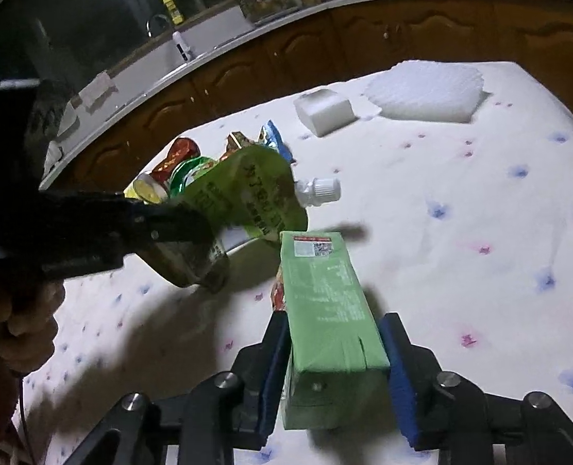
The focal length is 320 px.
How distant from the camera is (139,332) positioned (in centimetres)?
23.8

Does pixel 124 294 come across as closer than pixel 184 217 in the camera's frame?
No

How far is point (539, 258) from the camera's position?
133 mm

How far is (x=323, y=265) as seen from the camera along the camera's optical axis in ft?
0.445

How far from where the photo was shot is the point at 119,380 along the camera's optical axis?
0.209 m

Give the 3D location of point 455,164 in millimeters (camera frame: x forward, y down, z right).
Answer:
(218, -54, 130)

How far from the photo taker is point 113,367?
0.729 feet

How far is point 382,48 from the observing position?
1056mm

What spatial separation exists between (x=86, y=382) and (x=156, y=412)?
23.3cm

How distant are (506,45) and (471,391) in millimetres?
873

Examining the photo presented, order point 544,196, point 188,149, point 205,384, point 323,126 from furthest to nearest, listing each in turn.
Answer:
point 188,149, point 323,126, point 544,196, point 205,384

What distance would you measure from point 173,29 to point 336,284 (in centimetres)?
192.3

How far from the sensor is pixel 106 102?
5.178ft

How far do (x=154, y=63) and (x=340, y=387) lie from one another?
1.982 m

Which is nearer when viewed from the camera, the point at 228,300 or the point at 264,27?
the point at 228,300

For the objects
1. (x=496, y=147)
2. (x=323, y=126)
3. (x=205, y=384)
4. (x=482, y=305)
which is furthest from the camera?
(x=323, y=126)

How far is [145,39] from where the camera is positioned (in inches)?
60.60

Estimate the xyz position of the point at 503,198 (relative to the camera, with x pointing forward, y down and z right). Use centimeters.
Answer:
(17.4, -2.4, 14.2)

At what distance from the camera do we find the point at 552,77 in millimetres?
479

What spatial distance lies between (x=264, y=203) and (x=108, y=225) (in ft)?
0.327

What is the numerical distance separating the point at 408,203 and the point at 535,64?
0.700 meters

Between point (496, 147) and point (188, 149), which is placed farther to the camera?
point (188, 149)

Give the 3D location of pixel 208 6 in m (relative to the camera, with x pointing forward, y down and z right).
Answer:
(1.525, -1.352, -0.523)
